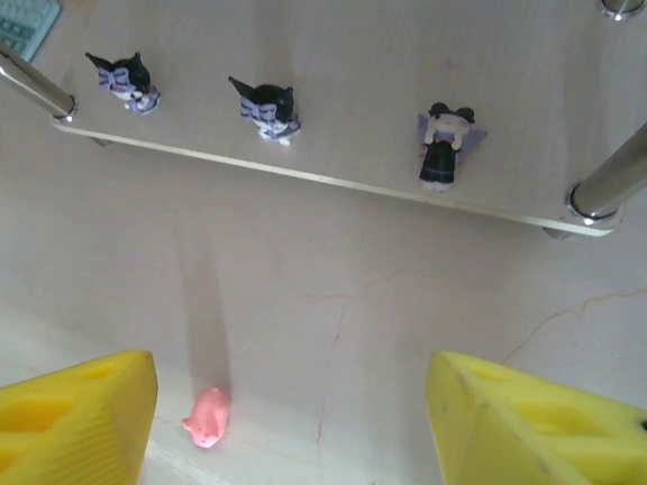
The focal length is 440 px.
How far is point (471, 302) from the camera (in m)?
0.35
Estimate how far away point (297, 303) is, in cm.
38.9
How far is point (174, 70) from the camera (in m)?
0.42
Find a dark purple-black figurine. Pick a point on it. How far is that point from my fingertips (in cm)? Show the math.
Where the fingertips would meet: at (291, 373), depth ≈ 9.4 cm
Dark purple-black figurine: at (448, 134), depth ≈ 29.4 cm
Forward = object depth − fingertip depth = 29.4 − 9.4 = 20.0 cm
Right of the fingertips ≈ 10.8 cm
Down from the fingertips ≈ -8.8 cm
Distance = √(forward² + right² + down²) = √(20.0² + 10.8² + (-8.8)²) = 24.4 cm
